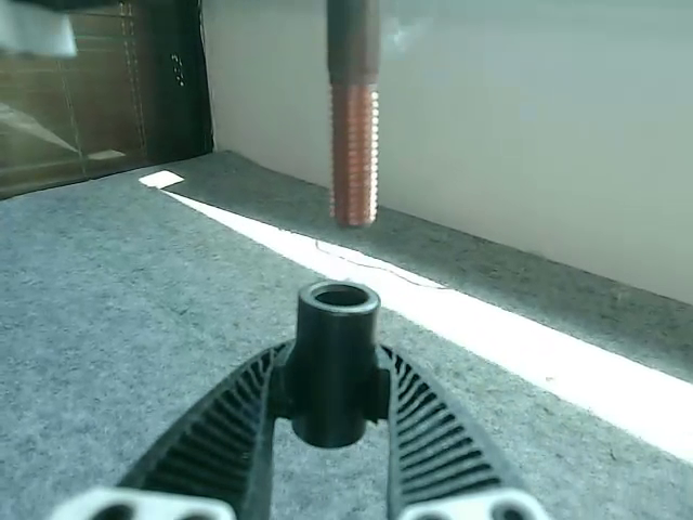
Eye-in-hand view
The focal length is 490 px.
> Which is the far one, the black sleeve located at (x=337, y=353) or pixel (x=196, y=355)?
pixel (x=196, y=355)
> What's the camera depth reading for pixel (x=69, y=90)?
65 centimetres
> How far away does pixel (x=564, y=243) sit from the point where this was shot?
48 centimetres
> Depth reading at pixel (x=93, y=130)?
68 centimetres
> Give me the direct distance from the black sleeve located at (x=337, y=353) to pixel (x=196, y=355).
26 centimetres
